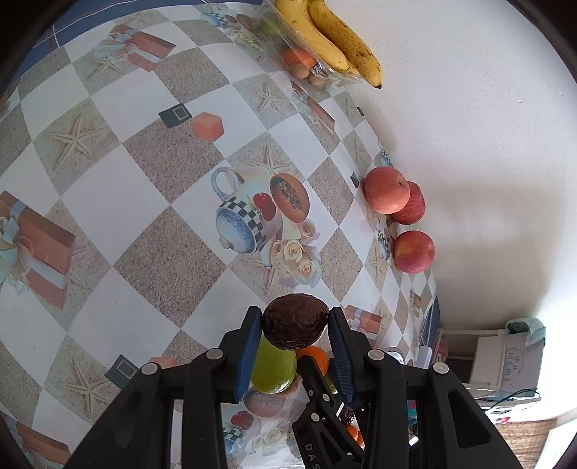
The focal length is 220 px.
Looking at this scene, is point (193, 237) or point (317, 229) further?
point (317, 229)

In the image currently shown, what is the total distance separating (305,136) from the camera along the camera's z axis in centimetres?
23.1

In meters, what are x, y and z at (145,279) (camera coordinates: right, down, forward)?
(-0.100, 0.018, 0.127)

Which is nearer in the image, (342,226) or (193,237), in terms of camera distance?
(193,237)

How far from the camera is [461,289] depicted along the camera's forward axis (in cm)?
51.7

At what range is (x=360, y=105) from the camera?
13.28 inches

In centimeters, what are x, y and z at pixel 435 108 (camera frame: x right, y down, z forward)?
(25.3, -25.8, 26.7)

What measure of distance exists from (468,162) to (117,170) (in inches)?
20.12

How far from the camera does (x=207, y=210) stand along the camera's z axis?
161 millimetres

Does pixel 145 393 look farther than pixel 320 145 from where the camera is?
No

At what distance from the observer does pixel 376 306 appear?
30.1 cm

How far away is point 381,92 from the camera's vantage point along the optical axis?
0.982 ft

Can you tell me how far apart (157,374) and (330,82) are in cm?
34.2

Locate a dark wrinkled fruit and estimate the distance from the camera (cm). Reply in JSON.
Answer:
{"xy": [295, 326], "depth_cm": 11.0}

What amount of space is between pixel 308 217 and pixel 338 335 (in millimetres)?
153

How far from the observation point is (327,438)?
0.100 m

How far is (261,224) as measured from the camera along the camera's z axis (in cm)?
19.1

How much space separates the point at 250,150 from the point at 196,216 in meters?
0.080
